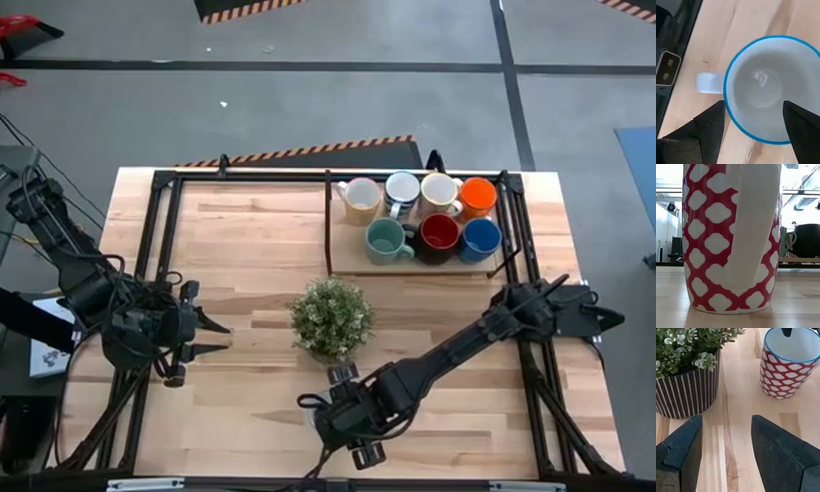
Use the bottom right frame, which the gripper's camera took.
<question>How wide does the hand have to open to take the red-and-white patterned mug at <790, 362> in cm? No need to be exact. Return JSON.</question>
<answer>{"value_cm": 12}</answer>
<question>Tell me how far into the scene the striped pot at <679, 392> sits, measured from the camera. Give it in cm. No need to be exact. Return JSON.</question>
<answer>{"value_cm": 29}</answer>
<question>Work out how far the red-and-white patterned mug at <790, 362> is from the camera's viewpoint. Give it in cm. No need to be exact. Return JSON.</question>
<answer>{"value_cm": 29}</answer>
